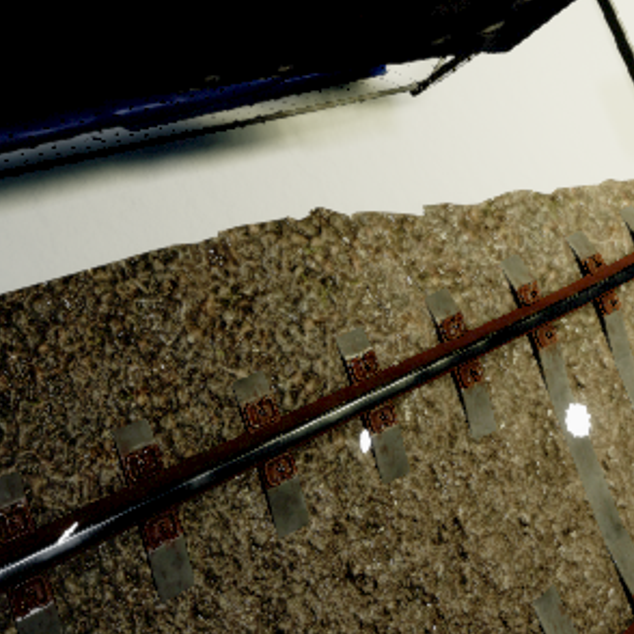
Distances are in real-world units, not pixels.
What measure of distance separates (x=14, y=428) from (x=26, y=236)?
3.07 feet

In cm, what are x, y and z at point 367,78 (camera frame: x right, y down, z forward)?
(36, -168, 461)

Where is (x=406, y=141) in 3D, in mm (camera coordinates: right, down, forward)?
(639, -1260, 4745)

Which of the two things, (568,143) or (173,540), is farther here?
(568,143)

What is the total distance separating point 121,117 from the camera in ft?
12.4

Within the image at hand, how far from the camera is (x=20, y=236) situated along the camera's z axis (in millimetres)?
3616

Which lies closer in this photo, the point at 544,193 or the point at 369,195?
the point at 369,195

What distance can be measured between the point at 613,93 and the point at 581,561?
12.4 feet

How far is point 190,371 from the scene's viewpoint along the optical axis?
3.81 metres

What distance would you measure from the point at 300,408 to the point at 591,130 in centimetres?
358

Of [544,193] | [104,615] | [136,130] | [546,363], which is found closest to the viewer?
[104,615]

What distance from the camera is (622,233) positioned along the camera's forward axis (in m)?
5.49

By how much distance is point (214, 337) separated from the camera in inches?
154

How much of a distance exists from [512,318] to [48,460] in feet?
9.61

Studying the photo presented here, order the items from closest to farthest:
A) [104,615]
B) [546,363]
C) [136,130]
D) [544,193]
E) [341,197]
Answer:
[104,615]
[136,130]
[341,197]
[546,363]
[544,193]

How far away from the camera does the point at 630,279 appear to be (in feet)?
16.9

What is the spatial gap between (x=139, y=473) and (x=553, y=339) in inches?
113

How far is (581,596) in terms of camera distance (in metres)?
4.78

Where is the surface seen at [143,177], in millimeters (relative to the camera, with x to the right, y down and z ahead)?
(-989, -811, 3912)

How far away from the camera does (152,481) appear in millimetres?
3606

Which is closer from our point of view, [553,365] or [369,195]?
[369,195]

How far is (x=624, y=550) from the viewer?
497 cm

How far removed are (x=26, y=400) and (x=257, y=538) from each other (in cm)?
135
